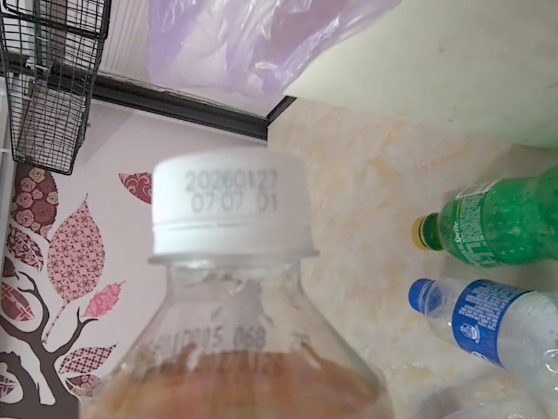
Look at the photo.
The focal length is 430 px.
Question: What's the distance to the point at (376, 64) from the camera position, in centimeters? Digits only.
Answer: 21.5

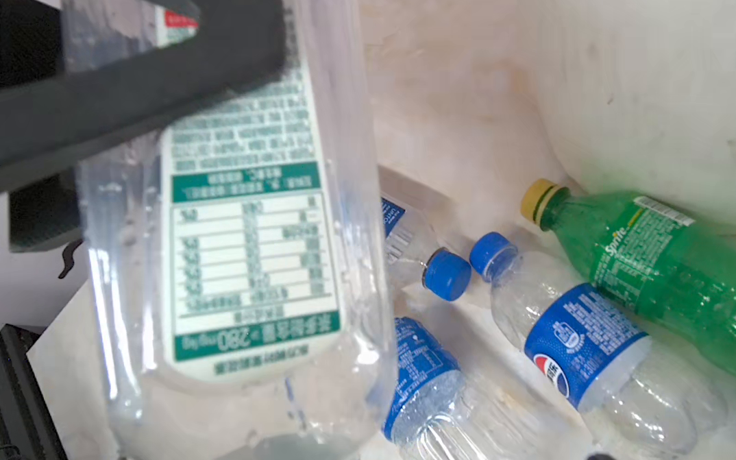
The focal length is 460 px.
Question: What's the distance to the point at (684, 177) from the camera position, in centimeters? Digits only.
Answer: 25.6

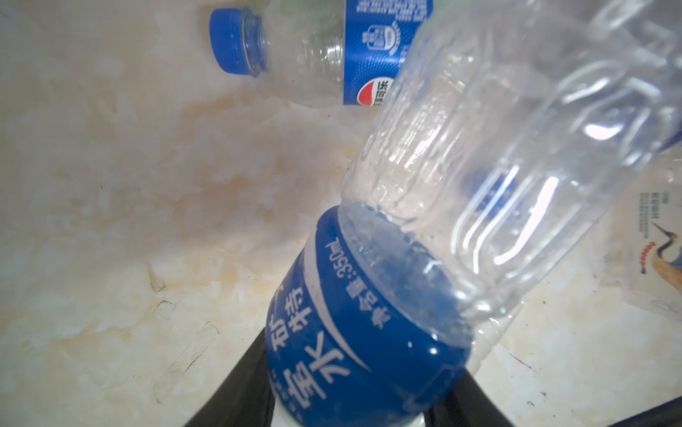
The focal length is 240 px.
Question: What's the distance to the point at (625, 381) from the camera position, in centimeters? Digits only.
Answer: 22.2

